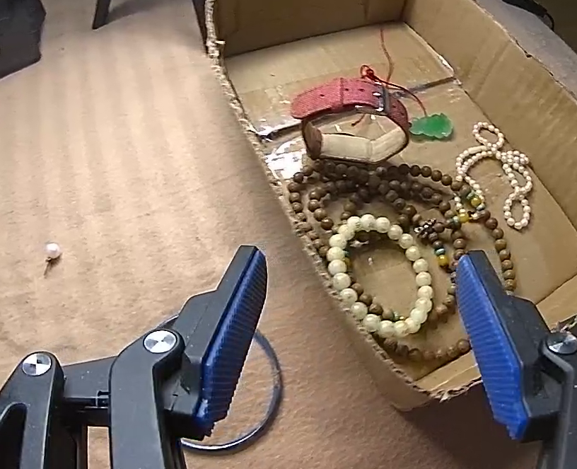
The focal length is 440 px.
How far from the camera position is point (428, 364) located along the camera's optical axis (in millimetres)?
198

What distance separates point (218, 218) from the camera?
0.784ft

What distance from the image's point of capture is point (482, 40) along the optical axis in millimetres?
251

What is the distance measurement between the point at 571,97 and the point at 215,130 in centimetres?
22.1

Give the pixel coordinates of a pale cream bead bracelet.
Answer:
[381,274]

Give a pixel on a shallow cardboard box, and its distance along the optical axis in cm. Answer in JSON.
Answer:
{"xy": [557, 111], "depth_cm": 21.9}

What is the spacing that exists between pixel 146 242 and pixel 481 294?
0.183m

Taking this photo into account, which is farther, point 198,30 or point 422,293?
point 198,30

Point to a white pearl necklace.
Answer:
(501, 170)

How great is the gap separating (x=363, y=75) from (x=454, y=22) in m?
0.082

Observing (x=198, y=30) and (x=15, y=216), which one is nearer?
(x=15, y=216)

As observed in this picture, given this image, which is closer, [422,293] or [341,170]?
[422,293]

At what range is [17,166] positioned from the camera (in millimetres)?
248

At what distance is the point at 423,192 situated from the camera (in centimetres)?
23.7

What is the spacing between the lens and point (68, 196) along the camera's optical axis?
241 millimetres

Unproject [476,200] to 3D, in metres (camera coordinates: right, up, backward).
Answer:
(0.105, 0.017, -0.229)

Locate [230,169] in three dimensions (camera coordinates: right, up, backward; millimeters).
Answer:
(-34, 37, -253)

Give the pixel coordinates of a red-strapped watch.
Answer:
(348, 119)

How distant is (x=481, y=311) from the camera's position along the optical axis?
9.4cm

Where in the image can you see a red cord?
[368, 73]

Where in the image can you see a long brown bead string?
(392, 188)

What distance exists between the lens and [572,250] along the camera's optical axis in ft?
0.730

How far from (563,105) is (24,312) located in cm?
33.5
